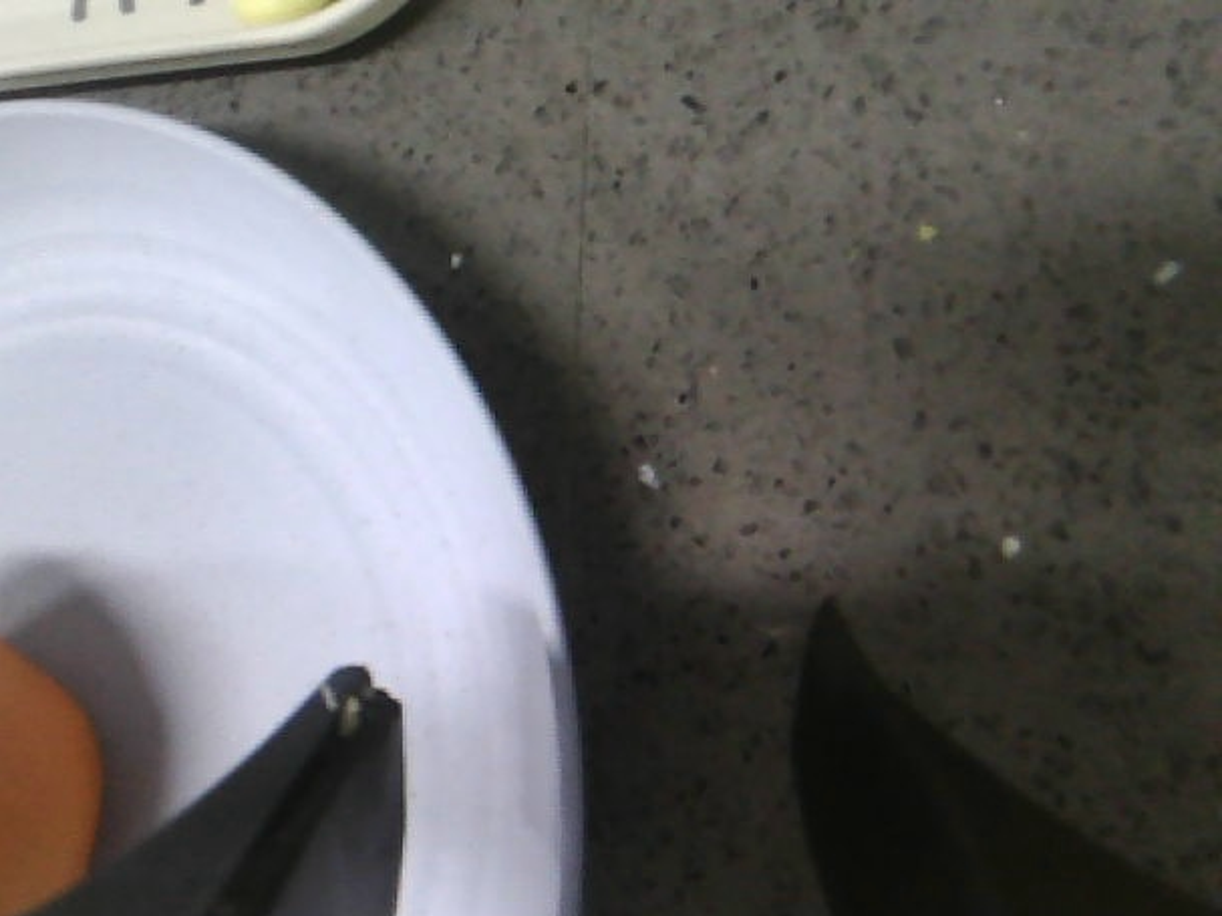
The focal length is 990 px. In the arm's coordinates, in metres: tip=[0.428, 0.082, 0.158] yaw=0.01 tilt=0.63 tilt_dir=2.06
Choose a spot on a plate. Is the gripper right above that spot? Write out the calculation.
Plate: at (226, 482)
Spot straight below the gripper: (679, 712)
Gap right in the picture ≈ -0.080 m
Gap up in the picture ≈ 0.041 m
Picture right, in the arm's axes = (cos(yaw), sin(yaw)) = (cos(0.01), sin(0.01)) = (1.000, 0.010)
Picture up, in the arm's axes = (-sin(yaw), cos(yaw)) = (-0.010, 1.000)
Move = gap right · picture right + gap up · picture up = -0.080 · (1.000, 0.010) + 0.041 · (-0.010, 1.000) = (-0.080, 0.040) m
Target = tip + move = (0.428, 0.082) + (-0.080, 0.040) = (0.348, 0.122) m
Length of the move = √((-0.080)² + 0.040²) = 0.089 m
Lined up (within 0.02 m)? 0.089 ≥ 0.02, so no
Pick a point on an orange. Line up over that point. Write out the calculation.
Orange: at (17, 749)
Spot straight below the gripper: (679, 712)
Gap right in the picture ≈ -0.094 m
Gap up in the picture ≈ -0.003 m
Picture right, in the arm's axes = (cos(yaw), sin(yaw)) = (cos(0.01), sin(0.01)) = (1.000, 0.010)
Picture up, in the arm's axes = (-sin(yaw), cos(yaw)) = (-0.010, 1.000)
Move = gap right · picture right + gap up · picture up = -0.094 · (1.000, 0.010) + (-0.003) · (-0.010, 1.000) = (-0.094, -0.004) m
Target = tip + move = (0.428, 0.082) + (-0.094, -0.004) = (0.334, 0.078) m
Length of the move = √((-0.094)² + (-0.004)²) = 0.094 m
Lined up before moving (within 0.02 m)? 0.094 ≥ 0.02, so no
